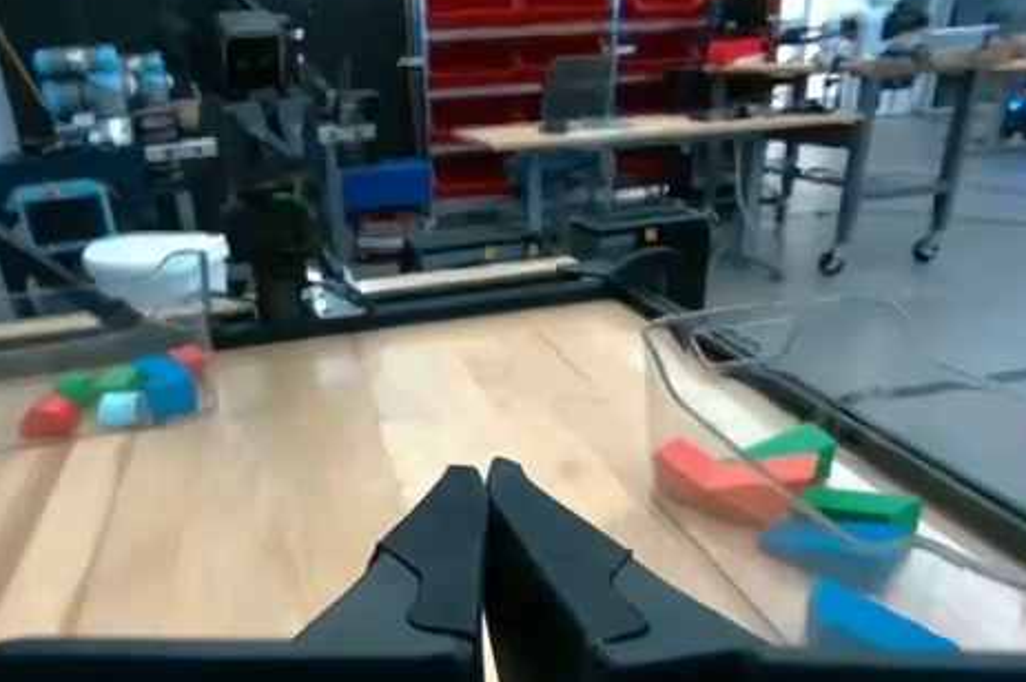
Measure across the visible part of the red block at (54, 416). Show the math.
Actual size ≈ 4.1 cm
Edge pixels: (23, 416), (78, 416)
Size in the image = 78 - 23 = 55 px
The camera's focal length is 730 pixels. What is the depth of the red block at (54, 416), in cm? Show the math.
Depth = focal length * actual size / size in the image = 730 * 4.1 / 55 = 54.4 cm
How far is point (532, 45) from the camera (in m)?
3.708
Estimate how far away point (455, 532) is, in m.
0.080
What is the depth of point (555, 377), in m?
0.626
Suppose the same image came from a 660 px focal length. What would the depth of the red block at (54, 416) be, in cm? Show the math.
Depth = focal length * actual size / size in the image = 660 * 4.1 / 55 = 49.2 cm
